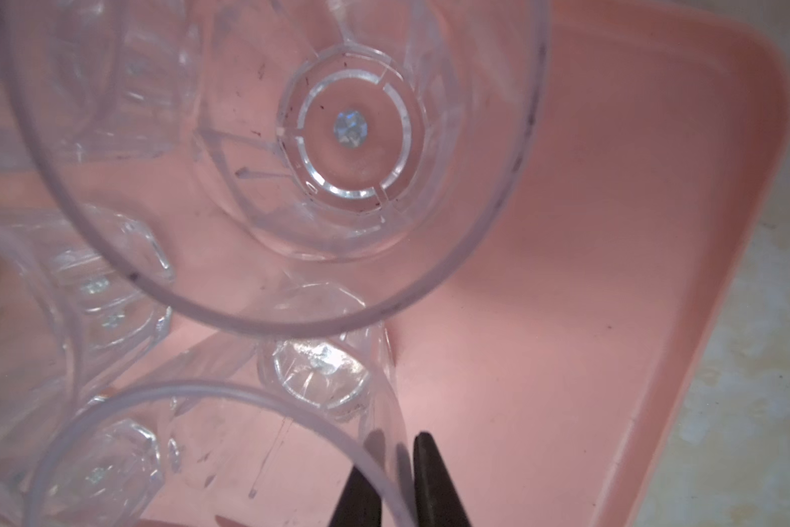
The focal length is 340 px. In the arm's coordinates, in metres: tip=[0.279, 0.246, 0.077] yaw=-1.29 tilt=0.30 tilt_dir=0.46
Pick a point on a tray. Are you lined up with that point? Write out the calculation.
Tray: pixel (548, 351)
Spot straight below the gripper: (400, 352)
Gap right in the picture ≈ 0.067 m
Gap up in the picture ≈ 0.001 m
Picture right, in the arm's axes = (cos(yaw), sin(yaw)) = (cos(-1.29), sin(-1.29)) = (0.277, -0.961)
Picture up, in the arm's axes = (-sin(yaw), cos(yaw)) = (0.961, 0.277)
Move = gap right × picture right + gap up × picture up = 0.067 × (0.277, -0.961) + 0.001 × (0.961, 0.277) = (0.020, -0.064) m
Goal = tip + move = (0.279, 0.246) + (0.020, -0.064) = (0.299, 0.182) m
Distance to move = √(0.020² + (-0.064)²) = 0.067 m
Lined up (within 0.02 m)? 0.067 ≥ 0.02, so no
